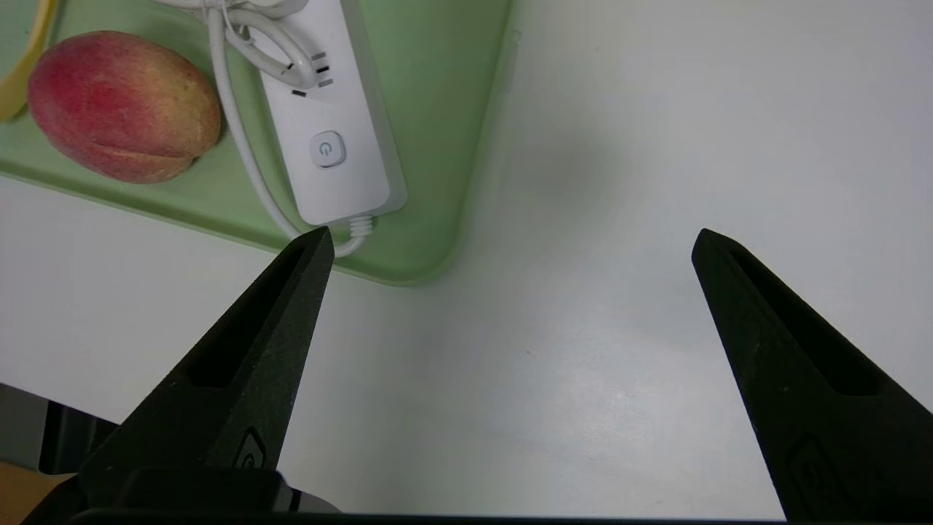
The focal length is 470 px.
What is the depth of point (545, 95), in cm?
23.7
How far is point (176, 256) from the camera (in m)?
0.284
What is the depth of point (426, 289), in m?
0.258
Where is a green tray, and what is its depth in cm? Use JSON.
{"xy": [435, 37], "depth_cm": 24.2}
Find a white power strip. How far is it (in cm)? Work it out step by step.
Location: (329, 115)
Endpoints: (274, 125), (380, 98)
Size in the image = sqrt((380 - 274)^2 + (125 - 98)^2) = 109 px
Physical size: about 5.3 cm
Distance from the camera = focal length * physical size / size in the image = 470 * 5.3 / 109 = 22.9 cm
